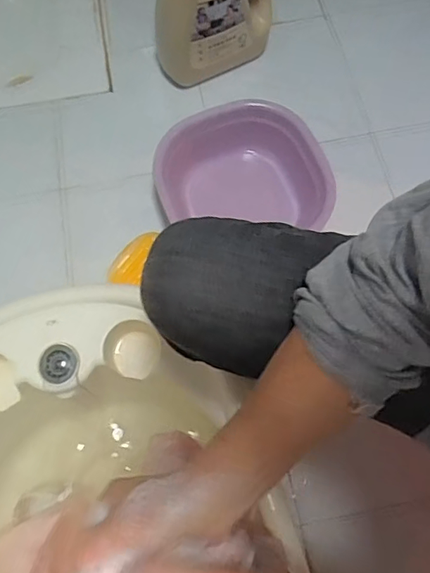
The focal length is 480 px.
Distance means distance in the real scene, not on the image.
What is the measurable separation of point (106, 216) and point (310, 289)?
576 mm

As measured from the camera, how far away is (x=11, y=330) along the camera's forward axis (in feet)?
1.912

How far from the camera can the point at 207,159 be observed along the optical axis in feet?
2.713

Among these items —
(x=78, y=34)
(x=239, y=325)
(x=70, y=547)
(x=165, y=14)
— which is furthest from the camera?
(x=78, y=34)

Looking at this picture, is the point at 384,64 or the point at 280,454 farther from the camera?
the point at 384,64

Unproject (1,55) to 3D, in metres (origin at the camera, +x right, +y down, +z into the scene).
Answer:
(-0.474, -0.511, 0.977)

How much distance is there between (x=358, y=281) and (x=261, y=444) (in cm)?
12.2

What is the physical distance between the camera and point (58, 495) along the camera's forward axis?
2.166ft

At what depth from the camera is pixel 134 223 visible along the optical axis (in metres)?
0.840

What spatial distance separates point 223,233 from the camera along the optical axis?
369 mm

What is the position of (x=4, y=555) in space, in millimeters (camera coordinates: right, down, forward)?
(-268, 338, 640)

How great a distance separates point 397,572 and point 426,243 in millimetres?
607

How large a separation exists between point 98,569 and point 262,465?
115 millimetres

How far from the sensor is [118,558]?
30.9 cm

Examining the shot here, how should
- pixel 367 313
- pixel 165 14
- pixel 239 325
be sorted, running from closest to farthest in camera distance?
1. pixel 367 313
2. pixel 239 325
3. pixel 165 14

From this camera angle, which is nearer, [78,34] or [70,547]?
[70,547]

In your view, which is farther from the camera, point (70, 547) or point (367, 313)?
point (70, 547)

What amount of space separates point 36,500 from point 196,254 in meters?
0.478

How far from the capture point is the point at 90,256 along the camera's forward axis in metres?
0.851

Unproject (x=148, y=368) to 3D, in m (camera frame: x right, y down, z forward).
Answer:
(-0.085, 0.102, 0.620)

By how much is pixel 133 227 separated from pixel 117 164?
206mm

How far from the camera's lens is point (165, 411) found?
0.694m

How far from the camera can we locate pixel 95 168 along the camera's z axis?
95.8cm
